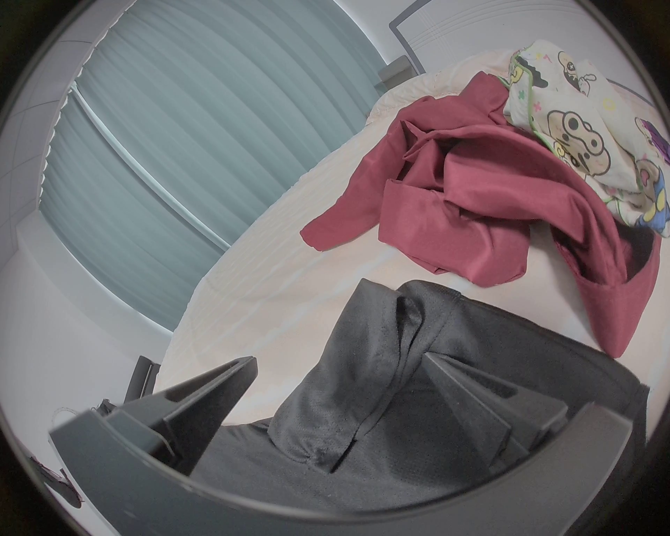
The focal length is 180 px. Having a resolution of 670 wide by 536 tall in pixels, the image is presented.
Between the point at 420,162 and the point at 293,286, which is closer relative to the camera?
the point at 420,162

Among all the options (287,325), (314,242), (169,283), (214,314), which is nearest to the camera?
(287,325)

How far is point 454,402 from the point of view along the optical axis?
0.058m

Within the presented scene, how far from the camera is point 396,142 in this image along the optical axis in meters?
0.172

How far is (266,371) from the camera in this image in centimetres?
18.1

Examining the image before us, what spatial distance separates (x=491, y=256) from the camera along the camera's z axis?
3.38 inches

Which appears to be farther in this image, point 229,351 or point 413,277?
point 229,351

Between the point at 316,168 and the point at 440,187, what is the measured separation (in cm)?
78.0

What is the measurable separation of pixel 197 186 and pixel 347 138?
1126mm

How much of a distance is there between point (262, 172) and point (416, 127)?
1.221 metres

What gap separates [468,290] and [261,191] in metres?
1.366

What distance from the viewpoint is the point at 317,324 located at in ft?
0.586

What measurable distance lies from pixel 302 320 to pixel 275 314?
60 millimetres

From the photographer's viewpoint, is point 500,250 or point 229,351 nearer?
point 500,250

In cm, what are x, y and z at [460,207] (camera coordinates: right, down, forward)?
(7.7, -3.7, 9.4)

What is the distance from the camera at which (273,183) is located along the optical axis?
1170mm

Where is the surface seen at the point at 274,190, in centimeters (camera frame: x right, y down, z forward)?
(-43.3, -55.8, 120.3)

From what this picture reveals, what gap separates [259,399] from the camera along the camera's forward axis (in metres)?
0.159

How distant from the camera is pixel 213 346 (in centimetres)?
31.7

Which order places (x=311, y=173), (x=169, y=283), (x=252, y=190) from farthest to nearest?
(x=169, y=283) → (x=252, y=190) → (x=311, y=173)

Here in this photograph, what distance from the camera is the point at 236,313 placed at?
0.328 meters

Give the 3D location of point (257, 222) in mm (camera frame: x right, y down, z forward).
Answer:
(-403, -238, 879)
